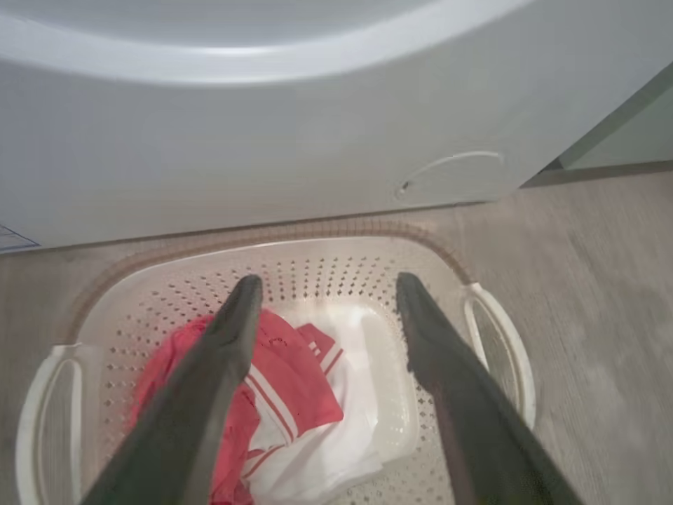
how far between the cream basket located at (x=341, y=243) and point (x=444, y=379)
Roughly is fine.
214 mm
Point (x=561, y=142) and point (x=576, y=162): how much farther off is the second one? Roughly is fine.
62 mm
Determine whether the cream basket located at (x=341, y=243) is located at a distance greater than 700 mm from the camera.
no
